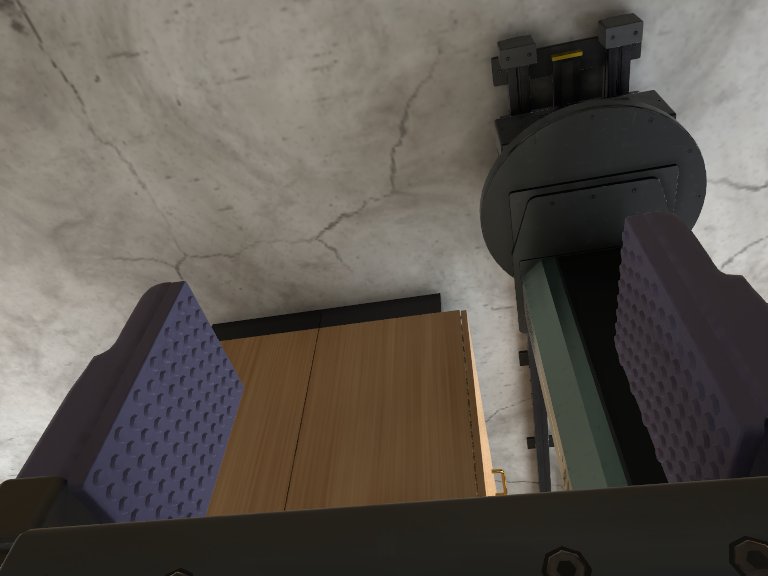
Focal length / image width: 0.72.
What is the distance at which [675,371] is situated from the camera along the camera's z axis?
92mm

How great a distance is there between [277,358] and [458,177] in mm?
680

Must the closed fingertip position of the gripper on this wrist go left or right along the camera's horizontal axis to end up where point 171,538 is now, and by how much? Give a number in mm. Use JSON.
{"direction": "left", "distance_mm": 31}

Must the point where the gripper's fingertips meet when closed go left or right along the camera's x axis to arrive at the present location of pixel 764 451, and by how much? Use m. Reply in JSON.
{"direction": "right", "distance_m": 0.044}

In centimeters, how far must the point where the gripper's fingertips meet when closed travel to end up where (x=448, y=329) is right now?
134.7

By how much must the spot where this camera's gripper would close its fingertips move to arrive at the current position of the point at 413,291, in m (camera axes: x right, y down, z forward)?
(0.078, 0.004, 1.454)

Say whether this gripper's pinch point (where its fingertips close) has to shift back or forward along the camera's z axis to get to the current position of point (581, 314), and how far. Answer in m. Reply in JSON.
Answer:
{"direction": "forward", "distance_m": 0.898}

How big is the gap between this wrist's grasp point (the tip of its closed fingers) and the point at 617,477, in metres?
0.767

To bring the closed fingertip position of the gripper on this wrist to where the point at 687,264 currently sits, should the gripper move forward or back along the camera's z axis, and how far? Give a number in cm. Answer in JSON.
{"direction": "back", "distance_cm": 3.5}

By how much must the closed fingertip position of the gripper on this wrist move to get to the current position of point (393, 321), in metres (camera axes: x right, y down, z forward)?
(0.021, 0.086, 1.403)

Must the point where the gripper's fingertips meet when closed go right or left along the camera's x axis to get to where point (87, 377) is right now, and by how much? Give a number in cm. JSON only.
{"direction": "left", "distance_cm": 6.2}

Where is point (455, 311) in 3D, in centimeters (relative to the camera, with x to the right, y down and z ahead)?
(19.4, 6.4, 151.1)

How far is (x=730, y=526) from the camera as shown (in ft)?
0.185

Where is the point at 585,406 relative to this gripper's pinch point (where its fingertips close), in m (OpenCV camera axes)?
(0.312, 0.180, 0.746)

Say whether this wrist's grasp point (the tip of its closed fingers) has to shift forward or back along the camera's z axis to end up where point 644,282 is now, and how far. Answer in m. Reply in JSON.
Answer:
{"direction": "back", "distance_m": 0.029}

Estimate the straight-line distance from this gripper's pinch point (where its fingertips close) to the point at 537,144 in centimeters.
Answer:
98.3

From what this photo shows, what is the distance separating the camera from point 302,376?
1447mm

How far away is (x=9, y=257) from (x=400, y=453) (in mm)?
1231

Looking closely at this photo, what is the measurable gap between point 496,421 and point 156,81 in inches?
57.88

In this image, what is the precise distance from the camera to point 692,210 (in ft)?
3.636
